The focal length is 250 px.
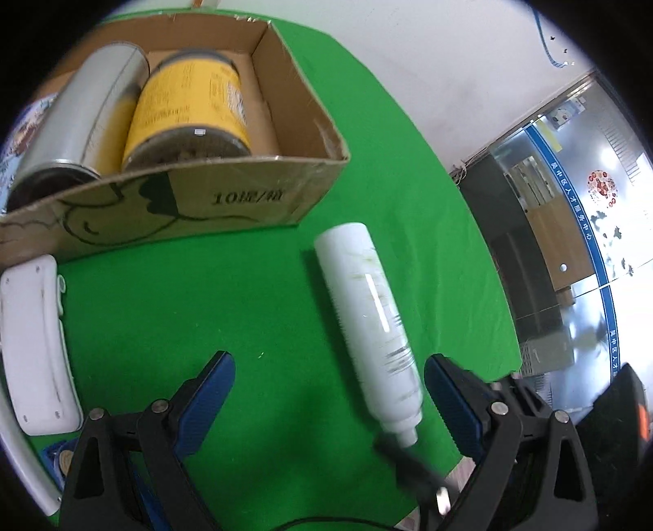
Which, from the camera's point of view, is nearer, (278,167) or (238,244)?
(278,167)

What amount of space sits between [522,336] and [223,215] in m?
2.510

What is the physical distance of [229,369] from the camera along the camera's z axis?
10.2 centimetres

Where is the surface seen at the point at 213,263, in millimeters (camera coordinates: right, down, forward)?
(-78, -12, 159)

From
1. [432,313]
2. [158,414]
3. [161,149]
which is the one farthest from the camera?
[432,313]

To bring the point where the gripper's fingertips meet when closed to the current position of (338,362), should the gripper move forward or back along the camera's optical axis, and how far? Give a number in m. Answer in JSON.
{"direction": "forward", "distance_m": 0.052}

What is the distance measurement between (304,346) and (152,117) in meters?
0.172

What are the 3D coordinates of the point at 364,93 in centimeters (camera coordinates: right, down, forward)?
(7.4, -38.1, 40.1)

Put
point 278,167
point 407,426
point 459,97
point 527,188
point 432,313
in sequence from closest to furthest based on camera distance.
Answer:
point 278,167
point 407,426
point 432,313
point 459,97
point 527,188

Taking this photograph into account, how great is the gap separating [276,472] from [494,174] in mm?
2435

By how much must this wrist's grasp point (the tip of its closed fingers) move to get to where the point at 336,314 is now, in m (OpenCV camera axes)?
(0.006, -0.009, 0.064)

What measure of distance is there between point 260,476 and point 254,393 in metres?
0.061

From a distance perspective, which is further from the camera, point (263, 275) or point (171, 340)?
point (263, 275)

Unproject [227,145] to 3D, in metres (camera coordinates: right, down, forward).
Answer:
(-0.047, -0.064, 0.099)

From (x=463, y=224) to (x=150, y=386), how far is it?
45.5cm

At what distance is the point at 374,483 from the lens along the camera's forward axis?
160 mm

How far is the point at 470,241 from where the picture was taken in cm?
36.9

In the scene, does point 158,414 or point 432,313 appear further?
point 432,313

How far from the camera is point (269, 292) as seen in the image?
174mm

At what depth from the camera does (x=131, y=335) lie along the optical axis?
11.6cm

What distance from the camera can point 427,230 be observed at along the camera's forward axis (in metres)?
0.302

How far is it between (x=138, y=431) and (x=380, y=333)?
0.472ft

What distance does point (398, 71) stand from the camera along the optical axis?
84.0 cm

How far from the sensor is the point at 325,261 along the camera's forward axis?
0.573 ft

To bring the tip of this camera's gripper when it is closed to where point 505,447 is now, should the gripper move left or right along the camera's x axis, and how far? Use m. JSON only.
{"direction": "right", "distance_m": 0.049}

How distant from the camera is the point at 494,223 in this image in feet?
6.018

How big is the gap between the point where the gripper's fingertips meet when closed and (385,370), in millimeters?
52
